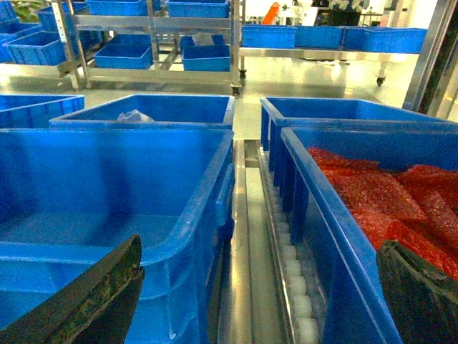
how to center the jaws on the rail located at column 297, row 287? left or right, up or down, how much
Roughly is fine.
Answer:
Right: 75 mm / down: 260 mm
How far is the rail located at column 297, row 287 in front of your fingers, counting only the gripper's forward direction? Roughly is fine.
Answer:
193 mm
